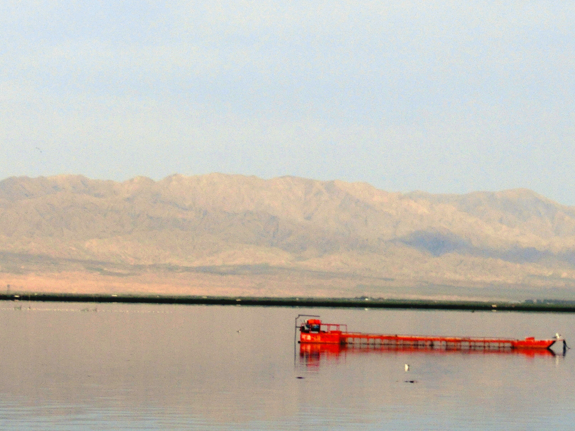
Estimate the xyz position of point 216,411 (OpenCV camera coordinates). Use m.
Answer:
(-3.28, 9.21, 59.09)

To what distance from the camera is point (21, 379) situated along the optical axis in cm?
7663

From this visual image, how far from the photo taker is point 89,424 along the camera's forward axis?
52819 mm

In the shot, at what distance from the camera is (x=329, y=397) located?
6762 centimetres

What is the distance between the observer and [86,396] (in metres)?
65.6

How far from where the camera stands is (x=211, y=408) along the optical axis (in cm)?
6029

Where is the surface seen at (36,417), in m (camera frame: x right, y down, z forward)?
(-10.75, 8.77, 55.45)

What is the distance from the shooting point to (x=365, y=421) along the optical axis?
55.4m

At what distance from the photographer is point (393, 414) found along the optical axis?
58.7 metres

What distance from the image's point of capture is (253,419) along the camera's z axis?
55327 millimetres

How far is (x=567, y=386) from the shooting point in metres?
77.5
